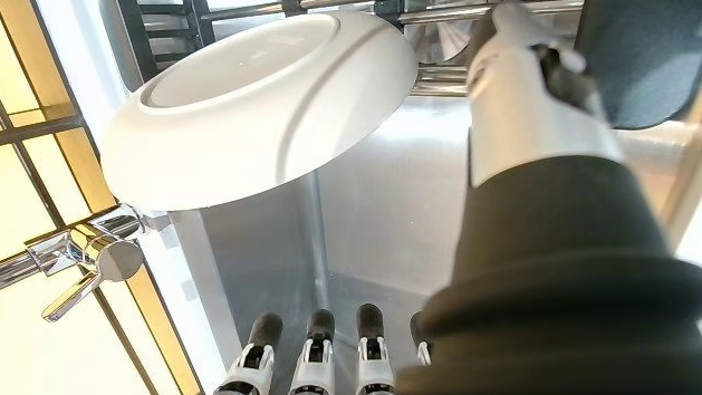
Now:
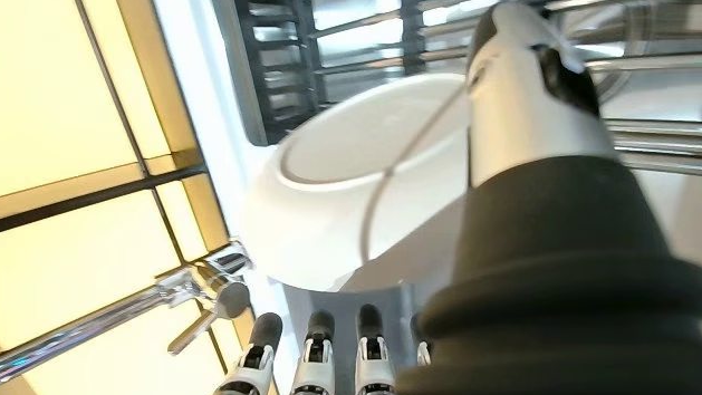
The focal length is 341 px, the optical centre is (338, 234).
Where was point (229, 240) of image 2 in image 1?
[117, 202]
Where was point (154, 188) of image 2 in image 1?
[20, 142]
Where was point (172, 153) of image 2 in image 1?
[42, 107]
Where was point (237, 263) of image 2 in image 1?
[128, 226]
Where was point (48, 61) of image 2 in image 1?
out of view
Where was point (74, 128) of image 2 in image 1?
out of view
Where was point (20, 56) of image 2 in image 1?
out of view
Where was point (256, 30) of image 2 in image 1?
out of view
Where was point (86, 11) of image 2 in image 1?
out of view
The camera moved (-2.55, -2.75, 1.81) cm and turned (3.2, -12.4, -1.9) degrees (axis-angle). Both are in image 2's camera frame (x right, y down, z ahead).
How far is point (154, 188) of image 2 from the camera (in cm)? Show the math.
Same point in image 1: (20, 142)
Lens distortion: small
Corrected for the turn = (20, 142) rotated by (-3.2, 12.4, 1.9) degrees = (141, 167)
Shift in y = 167 - 188 = -21 px
Pixels from centre = 167 - 234 = -67 px
Depth = (focal length * move down - pixels from centre * move ahead) / shift = (341 * (-2.75) - (-67) * 1.81) / (-21) = (-937.75 - (-121.27)) / (-21) = -816.48 / (-21) = 38.9 cm
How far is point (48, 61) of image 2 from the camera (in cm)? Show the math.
Same point in image 1: out of view, so can't triangulate
Depth by eye ≈ 31.6 cm
